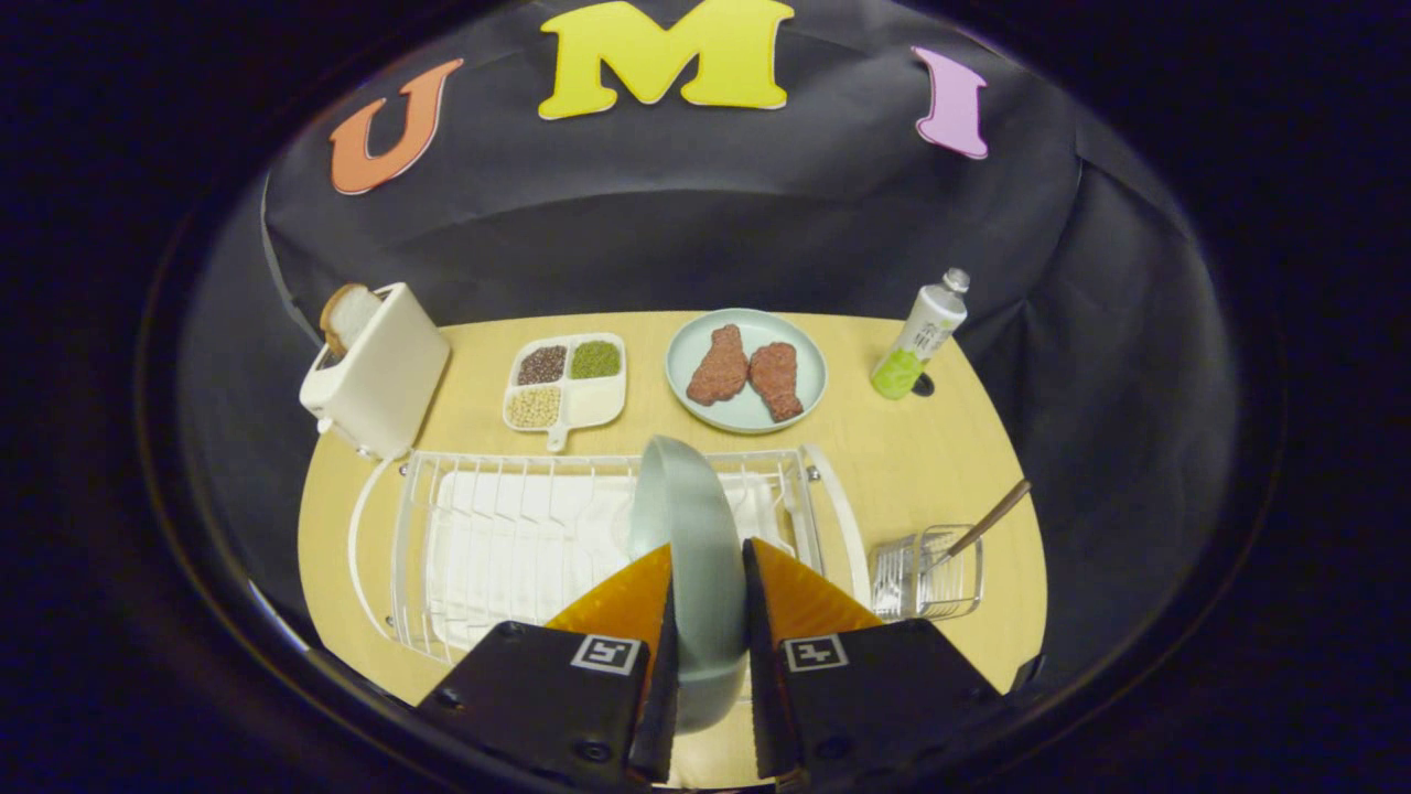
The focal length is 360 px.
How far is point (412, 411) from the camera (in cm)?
32.4
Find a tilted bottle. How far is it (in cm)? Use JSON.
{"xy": [919, 335], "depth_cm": 35.9}
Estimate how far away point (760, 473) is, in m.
0.370
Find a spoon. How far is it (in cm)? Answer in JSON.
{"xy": [987, 522], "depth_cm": 22.2}
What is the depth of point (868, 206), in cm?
47.5
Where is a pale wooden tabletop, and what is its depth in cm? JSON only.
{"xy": [882, 463], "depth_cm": 40.3}
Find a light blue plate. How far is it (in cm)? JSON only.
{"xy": [684, 354], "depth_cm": 48.0}
